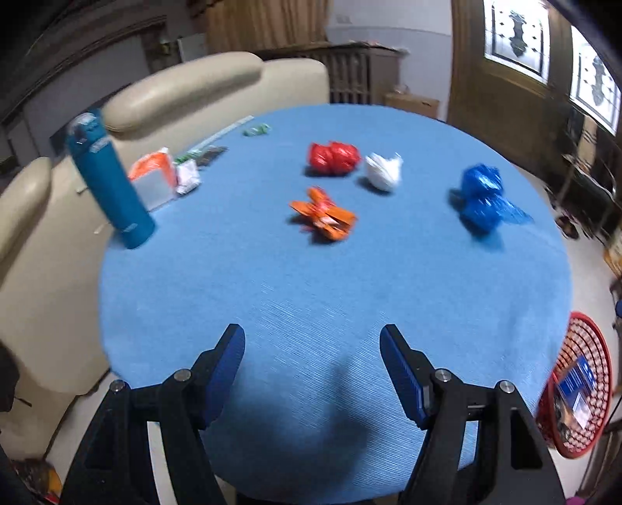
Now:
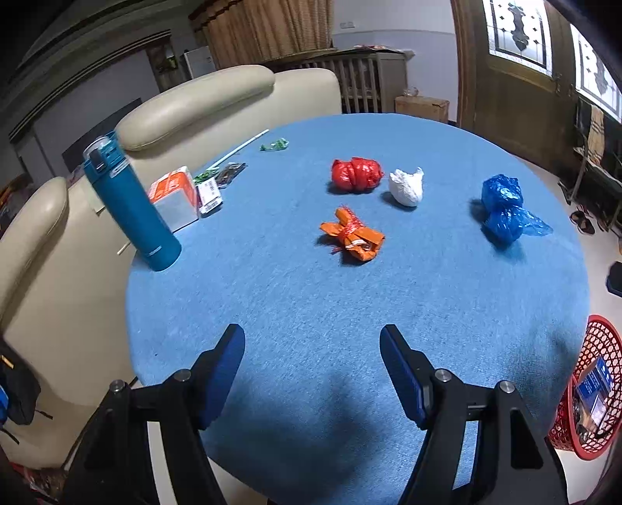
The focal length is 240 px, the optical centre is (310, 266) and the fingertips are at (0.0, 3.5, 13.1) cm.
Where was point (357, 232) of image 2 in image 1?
[328, 211]
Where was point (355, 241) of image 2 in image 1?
[325, 220]
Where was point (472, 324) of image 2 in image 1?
[445, 309]
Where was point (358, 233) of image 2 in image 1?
[329, 213]
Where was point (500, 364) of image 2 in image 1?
[475, 350]
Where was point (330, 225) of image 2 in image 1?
[301, 204]
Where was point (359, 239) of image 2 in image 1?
[330, 218]
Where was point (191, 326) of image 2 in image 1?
[159, 302]
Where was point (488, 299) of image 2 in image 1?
[462, 285]
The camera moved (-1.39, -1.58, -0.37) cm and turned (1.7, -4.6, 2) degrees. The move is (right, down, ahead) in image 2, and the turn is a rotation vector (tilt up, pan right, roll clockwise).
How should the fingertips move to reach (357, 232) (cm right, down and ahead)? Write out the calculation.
Same point in image 1: (328, 211)
Lens distortion: small
Without the rotation = (328, 211) rotated by (-1.7, 4.6, -2) degrees = (346, 217)
Parallax in y = 217 - 232 = -15 px
Pixels from centre = 217 - 266 = -49 px
Depth = (focal length * move down - pixels from centre * move ahead) / parallax = (240 * (-1.58) - (-49) * (-0.37)) / (-15) = (-379.2 - 18.13) / (-15) = -397.33 / (-15) = 26.5 cm
Right of the camera: about 5.3 cm
Down from the camera: about -3.9 cm
Offset = (right, down, depth) - fingertips = (5.3, -3.9, 26.5) - (0.0, 3.5, 13.1) = (5.3, -7.4, 13.4) cm
Between the fingers? no
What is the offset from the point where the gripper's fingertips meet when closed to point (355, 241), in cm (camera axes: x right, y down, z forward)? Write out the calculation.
Same point in image 1: (325, 220)
Lens distortion: small
Without the rotation = (325, 220) rotated by (-1.7, 4.6, -2) degrees = (343, 226)
Parallax in y = 226 - 241 = -15 px
Pixels from centre = 226 - 266 = -40 px
Depth = (focal length * move down - pixels from centre * move ahead) / parallax = (240 * (-1.58) - (-40) * (-0.37)) / (-15) = (-379.2 - 14.8) / (-15) = -394 / (-15) = 26.3 cm
Right of the camera = (x - centre x) * depth / focal length = (355 - 310) * 26.3 / 240 = 4.9 cm
Down from the camera = (y - centre y) * depth / focal length = (241 - 266) * 26.3 / 240 = -2.7 cm
Offset = (right, down, depth) - fingertips = (4.9, -2.7, 26.3) - (0.0, 3.5, 13.1) = (4.9, -6.2, 13.2) cm
Between the fingers? no
